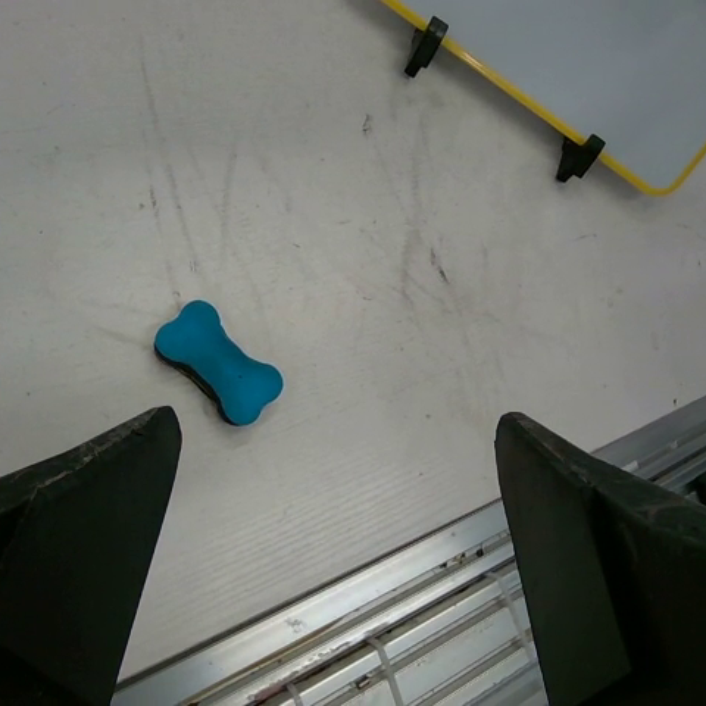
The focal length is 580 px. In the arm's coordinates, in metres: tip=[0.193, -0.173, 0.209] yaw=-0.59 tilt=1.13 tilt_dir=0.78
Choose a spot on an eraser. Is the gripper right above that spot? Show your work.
Eraser: pixel (218, 364)
Going straight down, the gripper lands at: (213, 452)
Error right in the image ≈ -0.004 m
Error up in the image ≈ 0.047 m
Image right, in the arm's axes = (cos(yaw), sin(yaw)) = (cos(-0.59), sin(-0.59)) = (0.831, -0.556)
Image up, in the arm's axes = (-sin(yaw), cos(yaw)) = (0.556, 0.831)
Move = error right × image right + error up × image up = -0.004 × (0.831, -0.556) + 0.047 × (0.556, 0.831) = (0.023, 0.041) m
Goal = tip + move = (0.193, -0.173) + (0.023, 0.041) = (0.216, -0.132) m
Length of the move = √(0.023² + 0.041²) = 0.047 m
Lined up (within 0.02 m)? 0.047 ≥ 0.02, so no
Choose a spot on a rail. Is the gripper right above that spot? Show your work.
Rail: pixel (484, 590)
Going straight down, the gripper lands at: (213, 452)
Error right in the image ≈ 0.180 m
Error up in the image ≈ -0.086 m
Image right, in the arm's axes = (cos(yaw), sin(yaw)) = (cos(-0.59), sin(-0.59)) = (0.831, -0.556)
Image up, in the arm's axes = (-sin(yaw), cos(yaw)) = (0.556, 0.831)
Move = error right × image right + error up × image up = 0.180 × (0.831, -0.556) + (-0.086) × (0.556, 0.831) = (0.102, -0.172) m
Goal = tip + move = (0.193, -0.173) + (0.102, -0.172) = (0.295, -0.345) m
Length of the move = √(0.102² + (-0.172)²) = 0.200 m
Lined up (within 0.02 m)? 0.200 ≥ 0.02, so no
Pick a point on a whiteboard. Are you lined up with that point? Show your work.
Whiteboard: pixel (631, 59)
Going straight down, the gripper lands at: (213, 452)
Error right in the image ≈ 0.277 m
Error up in the image ≈ 0.291 m
Image right, in the arm's axes = (cos(yaw), sin(yaw)) = (cos(-0.59), sin(-0.59)) = (0.831, -0.556)
Image up, in the arm's axes = (-sin(yaw), cos(yaw)) = (0.556, 0.831)
Move = error right × image right + error up × image up = 0.277 × (0.831, -0.556) + 0.291 × (0.556, 0.831) = (0.392, 0.088) m
Goal = tip + move = (0.193, -0.173) + (0.392, 0.088) = (0.585, -0.085) m
Length of the move = √(0.392² + 0.088²) = 0.402 m
Lined up (within 0.02 m)? 0.402 ≥ 0.02, so no
